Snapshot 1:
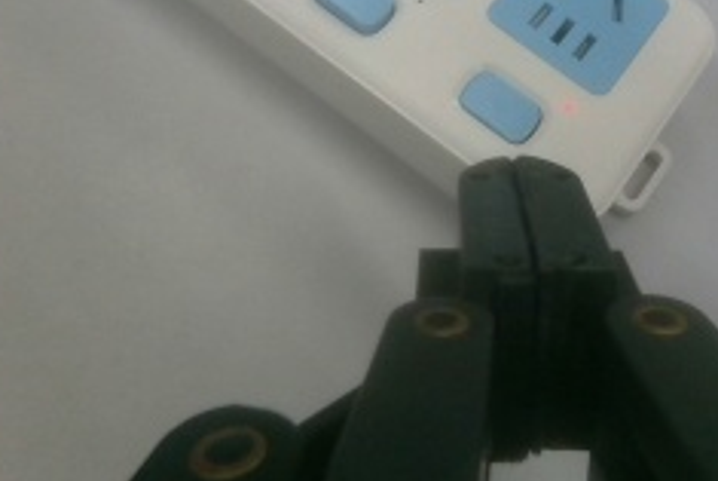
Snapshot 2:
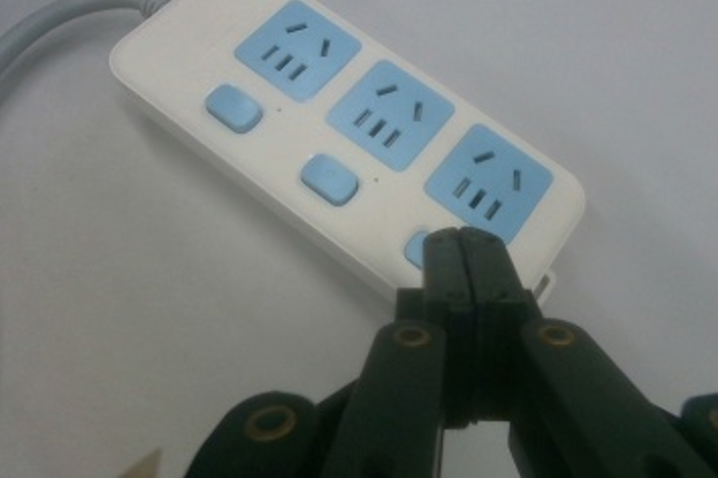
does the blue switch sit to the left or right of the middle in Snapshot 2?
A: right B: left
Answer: B
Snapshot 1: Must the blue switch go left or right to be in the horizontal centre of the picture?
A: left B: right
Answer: A
